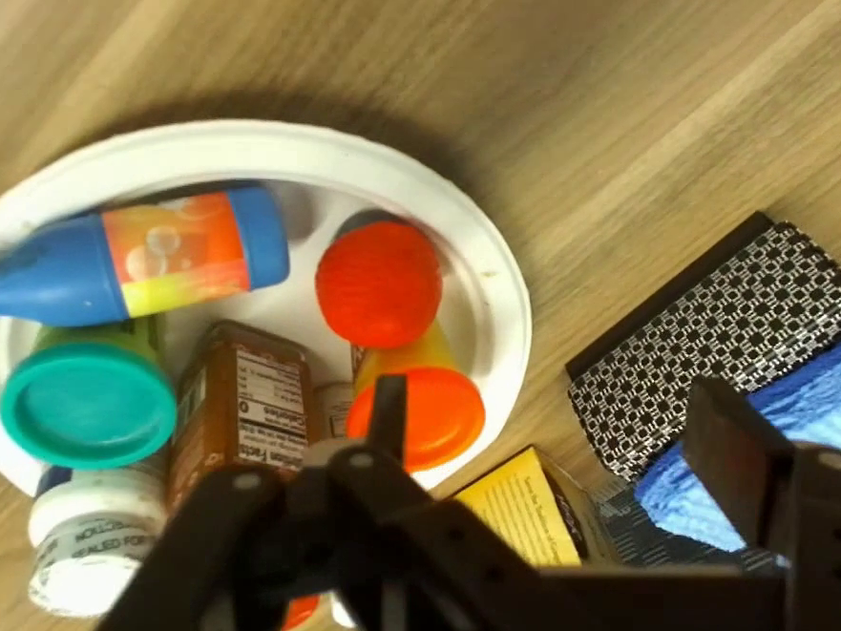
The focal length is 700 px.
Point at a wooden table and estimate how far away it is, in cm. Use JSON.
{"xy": [573, 83], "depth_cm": 23.8}
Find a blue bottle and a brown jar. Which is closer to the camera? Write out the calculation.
Blue bottle: at (94, 266), depth ≈ 20.3 cm
Brown jar: at (245, 409), depth ≈ 24.2 cm
Compare the depths: 20.3 < 24.2
Closer: blue bottle
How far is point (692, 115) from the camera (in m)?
0.256
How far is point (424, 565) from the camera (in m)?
0.088
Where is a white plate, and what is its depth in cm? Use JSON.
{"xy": [229, 148], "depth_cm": 20.6}
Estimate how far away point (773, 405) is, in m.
0.260
